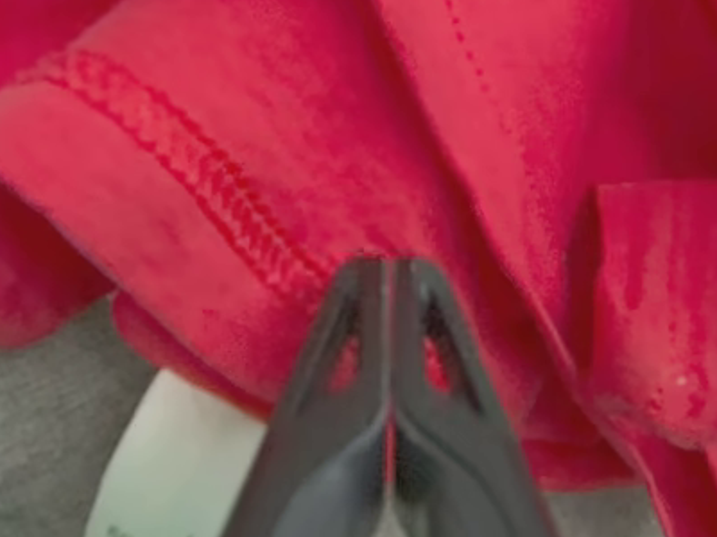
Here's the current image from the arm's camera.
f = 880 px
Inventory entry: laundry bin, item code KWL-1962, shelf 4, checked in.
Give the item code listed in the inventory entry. KWL-1962
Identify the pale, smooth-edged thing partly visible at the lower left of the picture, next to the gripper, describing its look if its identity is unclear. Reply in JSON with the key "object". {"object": "white or pale object with a curved edge, partly hidden"}
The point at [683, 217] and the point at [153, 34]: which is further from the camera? the point at [683, 217]
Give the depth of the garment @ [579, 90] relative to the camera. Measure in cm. 12.7 centimeters
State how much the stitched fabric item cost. I can't tell from the photo how much it cost.
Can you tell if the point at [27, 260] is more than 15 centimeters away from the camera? no
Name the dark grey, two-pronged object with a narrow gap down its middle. It is the robot's or hand-held tool's gripper.
